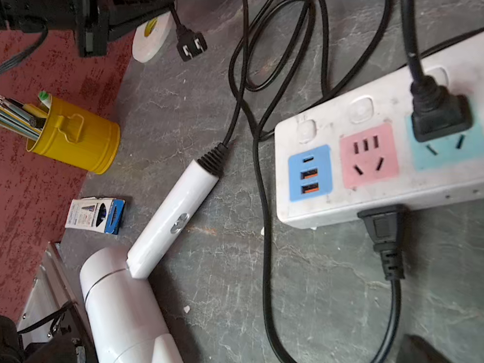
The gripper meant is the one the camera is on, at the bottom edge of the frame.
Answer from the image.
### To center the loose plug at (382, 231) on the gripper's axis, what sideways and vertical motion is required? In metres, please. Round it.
The sideways and vertical offset from the gripper's axis to the loose plug at (382, 231) is 0.09 metres to the right and 0.03 metres down.

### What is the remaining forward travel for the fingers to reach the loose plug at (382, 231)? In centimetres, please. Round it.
10 centimetres more.

